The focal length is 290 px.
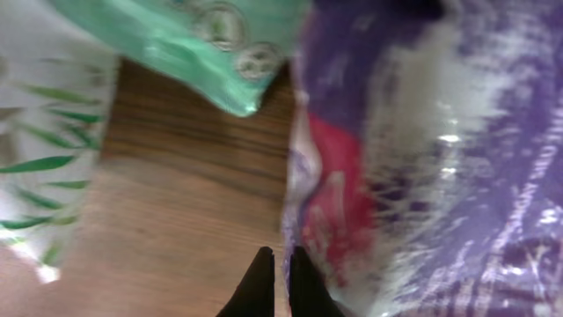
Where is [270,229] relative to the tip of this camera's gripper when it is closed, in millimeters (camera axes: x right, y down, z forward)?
(-4, 0, 45)

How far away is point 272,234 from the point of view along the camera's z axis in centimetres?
14.1

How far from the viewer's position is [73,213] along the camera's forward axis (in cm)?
9.4

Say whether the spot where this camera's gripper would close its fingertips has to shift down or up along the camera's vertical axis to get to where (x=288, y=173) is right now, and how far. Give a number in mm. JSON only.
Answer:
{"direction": "up", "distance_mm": 28}

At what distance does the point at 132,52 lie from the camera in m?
0.082

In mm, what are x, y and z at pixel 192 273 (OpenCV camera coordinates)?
(-46, 61, 151)

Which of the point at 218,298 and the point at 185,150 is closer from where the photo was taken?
the point at 185,150

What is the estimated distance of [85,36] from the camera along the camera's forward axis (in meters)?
0.088

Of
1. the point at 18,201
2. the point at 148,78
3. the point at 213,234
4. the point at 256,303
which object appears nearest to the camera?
the point at 256,303

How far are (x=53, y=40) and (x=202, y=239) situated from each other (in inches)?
3.95

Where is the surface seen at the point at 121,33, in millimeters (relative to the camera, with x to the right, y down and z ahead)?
(-43, -34, 77)

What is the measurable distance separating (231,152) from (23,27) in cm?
7.7

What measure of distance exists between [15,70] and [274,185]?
0.097 m

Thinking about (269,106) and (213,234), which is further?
(213,234)

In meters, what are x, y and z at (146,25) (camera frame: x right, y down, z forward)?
(-0.036, -0.036, 0.078)

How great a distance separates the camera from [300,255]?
8.5cm

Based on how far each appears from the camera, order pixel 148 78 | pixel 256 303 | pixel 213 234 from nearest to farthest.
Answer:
pixel 256 303 < pixel 148 78 < pixel 213 234

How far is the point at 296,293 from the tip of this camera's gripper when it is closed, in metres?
0.030

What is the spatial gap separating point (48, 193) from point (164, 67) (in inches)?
2.07

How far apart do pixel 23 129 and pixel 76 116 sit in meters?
0.014

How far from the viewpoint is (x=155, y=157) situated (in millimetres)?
128

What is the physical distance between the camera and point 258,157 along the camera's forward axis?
12.7cm

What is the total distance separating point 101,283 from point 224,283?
0.223 ft

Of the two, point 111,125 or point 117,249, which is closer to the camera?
point 111,125

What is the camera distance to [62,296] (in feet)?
0.520

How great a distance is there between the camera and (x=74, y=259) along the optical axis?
14.9cm

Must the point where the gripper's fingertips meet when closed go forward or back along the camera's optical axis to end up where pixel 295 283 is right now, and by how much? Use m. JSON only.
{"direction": "back", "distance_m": 0.026}
